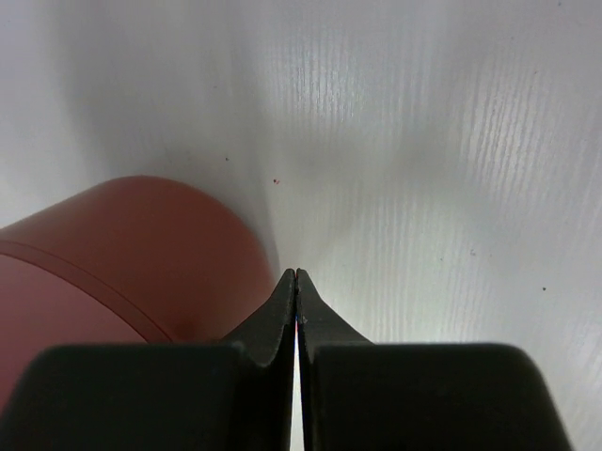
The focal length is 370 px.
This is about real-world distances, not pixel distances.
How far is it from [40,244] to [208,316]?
68 mm

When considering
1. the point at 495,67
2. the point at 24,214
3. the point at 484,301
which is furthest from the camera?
the point at 24,214

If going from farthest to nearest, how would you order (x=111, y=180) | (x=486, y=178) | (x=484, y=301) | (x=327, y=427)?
(x=111, y=180) > (x=484, y=301) > (x=486, y=178) > (x=327, y=427)

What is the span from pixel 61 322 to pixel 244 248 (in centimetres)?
9.3

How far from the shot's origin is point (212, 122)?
188 millimetres

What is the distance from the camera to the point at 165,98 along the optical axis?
7.46 inches

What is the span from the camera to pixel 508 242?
172 millimetres

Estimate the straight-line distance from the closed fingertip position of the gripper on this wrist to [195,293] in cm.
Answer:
4.2

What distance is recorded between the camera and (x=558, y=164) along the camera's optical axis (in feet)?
0.494

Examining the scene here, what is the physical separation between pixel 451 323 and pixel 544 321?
0.146 ft

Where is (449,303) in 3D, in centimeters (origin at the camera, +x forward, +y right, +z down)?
(19.7, 8.1, 4.1)

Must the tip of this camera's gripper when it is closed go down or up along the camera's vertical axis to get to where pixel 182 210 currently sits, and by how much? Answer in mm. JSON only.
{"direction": "up", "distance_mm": 29}

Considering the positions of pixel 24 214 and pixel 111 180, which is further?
pixel 24 214

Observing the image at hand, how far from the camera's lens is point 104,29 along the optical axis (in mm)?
182

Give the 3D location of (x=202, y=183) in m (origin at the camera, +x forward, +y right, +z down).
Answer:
(0.208, -0.055, -0.024)

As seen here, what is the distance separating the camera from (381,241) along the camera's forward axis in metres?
0.191

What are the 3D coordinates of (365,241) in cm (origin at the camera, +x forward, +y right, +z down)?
(19.4, 3.5, 0.8)

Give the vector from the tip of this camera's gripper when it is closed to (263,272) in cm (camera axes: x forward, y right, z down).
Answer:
(6.0, -1.8, 0.6)

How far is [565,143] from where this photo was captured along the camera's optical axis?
5.75 inches

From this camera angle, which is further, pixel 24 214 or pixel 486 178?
pixel 24 214

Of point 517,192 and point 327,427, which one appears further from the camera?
point 517,192

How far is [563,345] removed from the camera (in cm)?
18.8

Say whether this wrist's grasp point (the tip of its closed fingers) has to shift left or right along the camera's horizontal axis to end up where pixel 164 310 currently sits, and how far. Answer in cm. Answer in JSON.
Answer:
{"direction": "left", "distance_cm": 4.8}

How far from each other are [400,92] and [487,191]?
59 mm

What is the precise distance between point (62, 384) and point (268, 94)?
0.160m

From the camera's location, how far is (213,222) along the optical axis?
192 mm
